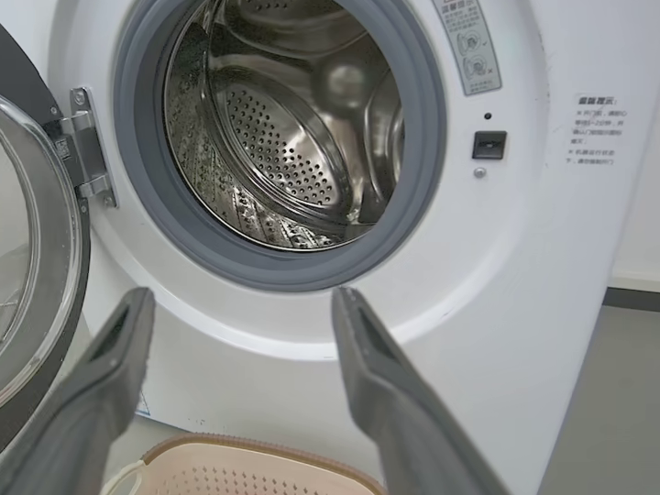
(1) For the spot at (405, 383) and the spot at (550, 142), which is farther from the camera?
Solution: spot at (550, 142)
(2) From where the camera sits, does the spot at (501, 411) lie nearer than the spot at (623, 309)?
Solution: Yes
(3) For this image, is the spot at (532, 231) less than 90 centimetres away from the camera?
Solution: Yes
